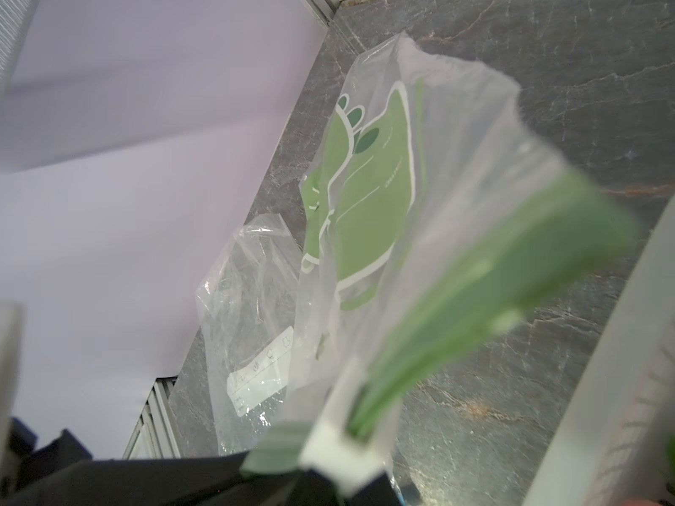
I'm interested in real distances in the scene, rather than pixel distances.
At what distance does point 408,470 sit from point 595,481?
0.167 metres

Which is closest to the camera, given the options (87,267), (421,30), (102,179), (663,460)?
(663,460)

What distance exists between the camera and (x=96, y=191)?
40.1cm

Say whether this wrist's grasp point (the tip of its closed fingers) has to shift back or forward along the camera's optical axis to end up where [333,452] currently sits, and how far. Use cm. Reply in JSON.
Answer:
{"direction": "back", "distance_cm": 2.5}

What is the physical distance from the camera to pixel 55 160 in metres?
0.363

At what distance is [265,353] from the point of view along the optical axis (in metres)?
0.374

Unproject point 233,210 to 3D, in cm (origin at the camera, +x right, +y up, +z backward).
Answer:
(-19.3, 7.5, -52.9)

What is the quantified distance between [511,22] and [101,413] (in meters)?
0.801

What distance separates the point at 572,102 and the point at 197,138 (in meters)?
0.472

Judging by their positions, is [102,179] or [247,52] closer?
[102,179]

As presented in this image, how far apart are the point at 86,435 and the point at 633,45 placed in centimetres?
86.4

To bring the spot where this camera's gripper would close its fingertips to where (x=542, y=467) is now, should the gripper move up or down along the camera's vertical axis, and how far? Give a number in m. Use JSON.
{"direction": "down", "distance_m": 0.026}

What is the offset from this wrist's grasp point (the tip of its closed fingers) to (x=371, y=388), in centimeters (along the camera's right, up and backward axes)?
(0.9, 0.9, 0.6)

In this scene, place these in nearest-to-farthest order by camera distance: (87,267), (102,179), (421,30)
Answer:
(421,30) < (102,179) < (87,267)

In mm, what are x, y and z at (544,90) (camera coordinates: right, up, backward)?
(172, 126, -230)

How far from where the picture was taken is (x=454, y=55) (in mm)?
292

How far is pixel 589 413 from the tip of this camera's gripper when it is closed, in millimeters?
89

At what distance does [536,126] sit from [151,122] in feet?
1.556

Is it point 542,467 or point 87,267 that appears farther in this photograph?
point 87,267

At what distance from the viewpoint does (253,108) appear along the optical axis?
1.587ft

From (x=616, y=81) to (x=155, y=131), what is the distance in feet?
1.702

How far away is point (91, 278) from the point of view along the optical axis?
1.428 feet

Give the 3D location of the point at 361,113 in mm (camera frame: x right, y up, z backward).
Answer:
(31, 166, -357)

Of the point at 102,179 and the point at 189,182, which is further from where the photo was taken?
the point at 189,182

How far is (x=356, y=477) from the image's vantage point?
6.7 cm

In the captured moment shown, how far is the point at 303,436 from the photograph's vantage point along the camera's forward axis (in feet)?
0.240

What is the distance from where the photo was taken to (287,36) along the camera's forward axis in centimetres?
47.4
